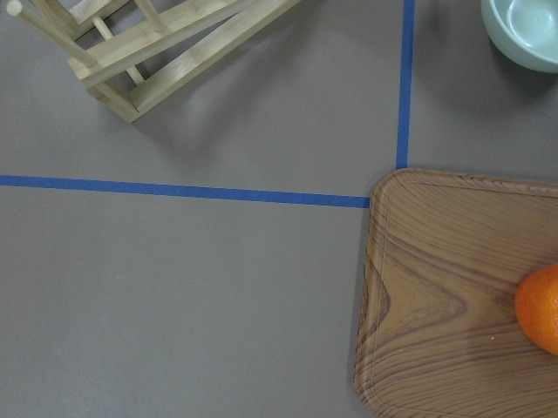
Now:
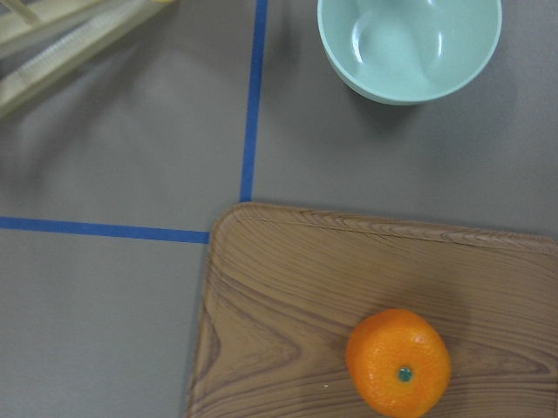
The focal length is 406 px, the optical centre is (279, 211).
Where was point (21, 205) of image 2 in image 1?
[191, 174]
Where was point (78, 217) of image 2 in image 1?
[245, 184]
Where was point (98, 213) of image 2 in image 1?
[263, 181]
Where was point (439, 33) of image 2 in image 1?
out of view
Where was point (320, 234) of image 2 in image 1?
[481, 196]
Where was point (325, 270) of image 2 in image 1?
[487, 229]
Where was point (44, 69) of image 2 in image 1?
[213, 47]
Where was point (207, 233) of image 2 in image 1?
[368, 198]
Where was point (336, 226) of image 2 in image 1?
[495, 189]
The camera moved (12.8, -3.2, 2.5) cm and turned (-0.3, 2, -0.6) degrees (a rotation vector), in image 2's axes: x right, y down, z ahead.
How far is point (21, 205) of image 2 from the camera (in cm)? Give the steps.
In image 1: (191, 174)
Lens distortion: small
With the camera's turn undone = (191, 174) rotated by (0.3, -2, 0.6) degrees = (176, 171)
Disparity in x = 176 - 21 = 155 px
Pixels from centre = 176 - 279 = -103 px
Depth = (focal length * move right - pixels from centre * move ahead) / disparity = (406 * 12.8 - (-103) * 2.5) / 155 = (5196.8 - (-257.5)) / 155 = 5454.3 / 155 = 35.2 cm
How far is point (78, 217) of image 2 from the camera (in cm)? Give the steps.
In image 1: (245, 184)
Lens distortion: small
With the camera's turn undone = (245, 184) rotated by (0.3, -2, 0.6) degrees = (231, 181)
Disparity in x = 231 - 78 = 153 px
Pixels from centre = 231 - 279 = -48 px
Depth = (focal length * move right - pixels from centre * move ahead) / disparity = (406 * 12.8 - (-48) * 2.5) / 153 = (5196.8 - (-120)) / 153 = 5316.8 / 153 = 34.8 cm
